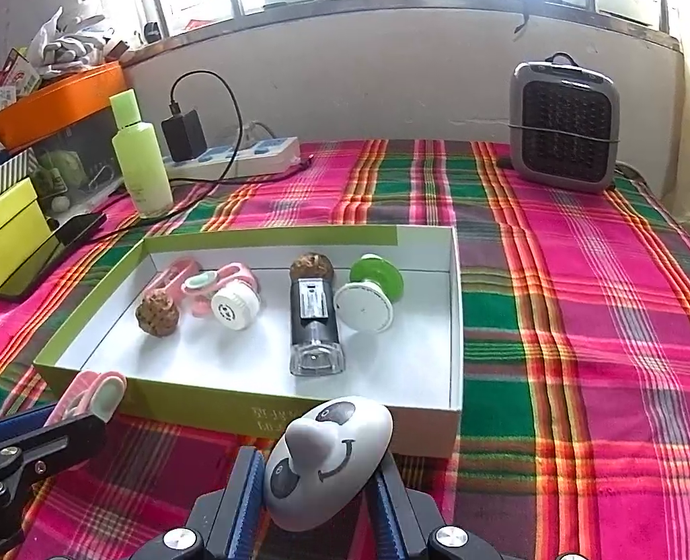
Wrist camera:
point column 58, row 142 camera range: 52.5 cm.
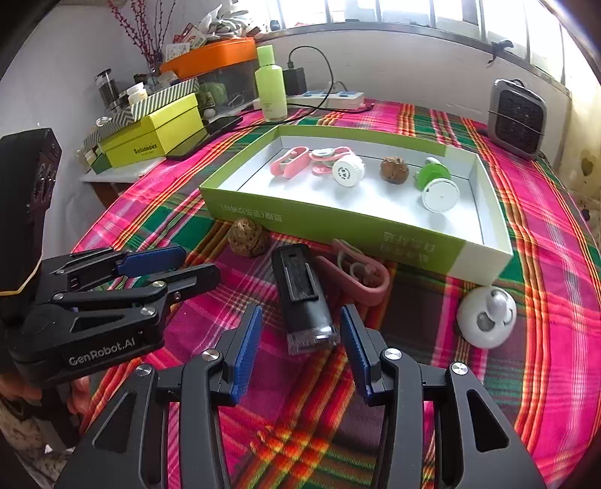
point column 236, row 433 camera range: 9.2 cm.
